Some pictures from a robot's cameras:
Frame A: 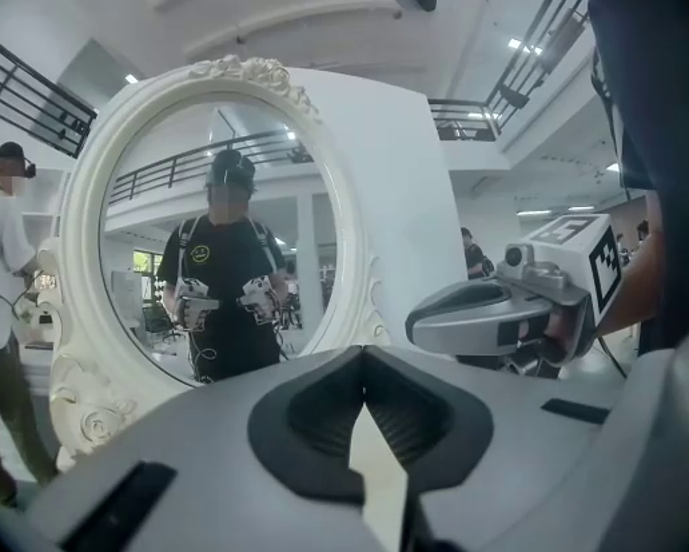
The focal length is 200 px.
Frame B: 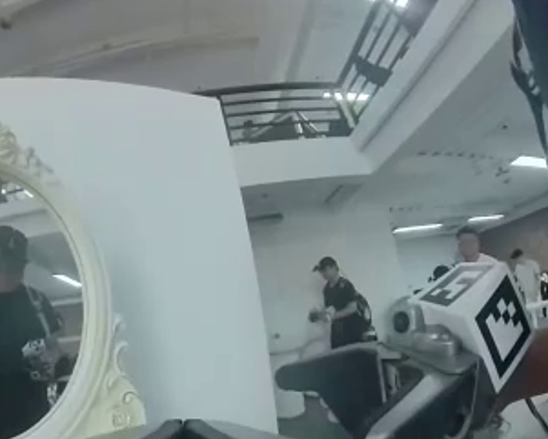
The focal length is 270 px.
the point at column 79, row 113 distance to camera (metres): 0.962
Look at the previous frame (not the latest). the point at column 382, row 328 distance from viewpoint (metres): 0.517
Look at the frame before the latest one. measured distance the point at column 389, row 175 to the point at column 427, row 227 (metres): 0.285
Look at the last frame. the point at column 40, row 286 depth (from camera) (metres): 0.464
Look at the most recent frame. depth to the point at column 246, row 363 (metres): 0.900
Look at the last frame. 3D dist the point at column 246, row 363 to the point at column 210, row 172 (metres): 0.755
